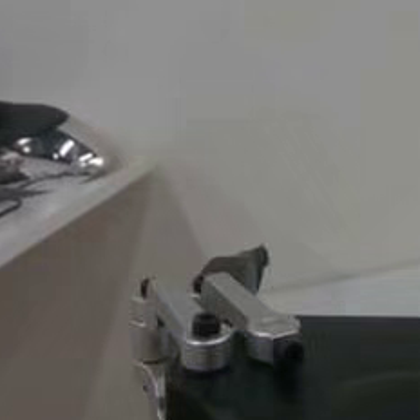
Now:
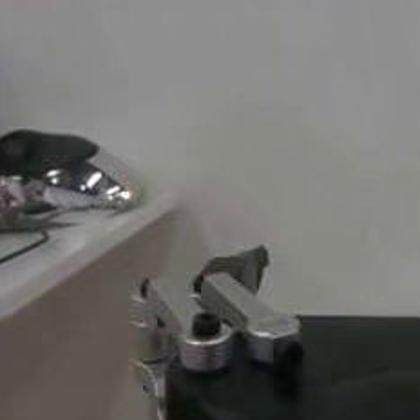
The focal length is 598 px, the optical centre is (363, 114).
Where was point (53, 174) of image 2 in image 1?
[24, 143]
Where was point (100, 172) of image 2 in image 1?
[72, 140]
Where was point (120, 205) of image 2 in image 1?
[93, 171]
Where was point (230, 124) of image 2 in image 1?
[201, 87]
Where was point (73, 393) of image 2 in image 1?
[57, 360]
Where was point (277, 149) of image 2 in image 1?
[249, 110]
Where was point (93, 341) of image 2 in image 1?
[74, 308]
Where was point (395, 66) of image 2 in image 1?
[363, 23]
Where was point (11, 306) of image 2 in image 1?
out of view
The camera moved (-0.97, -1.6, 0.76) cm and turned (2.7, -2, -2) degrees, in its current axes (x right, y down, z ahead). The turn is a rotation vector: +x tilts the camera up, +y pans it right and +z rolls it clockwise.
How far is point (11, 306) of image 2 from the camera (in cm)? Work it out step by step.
Match in image 1: out of view, so can't triangulate
Depth ≈ 43.6 cm
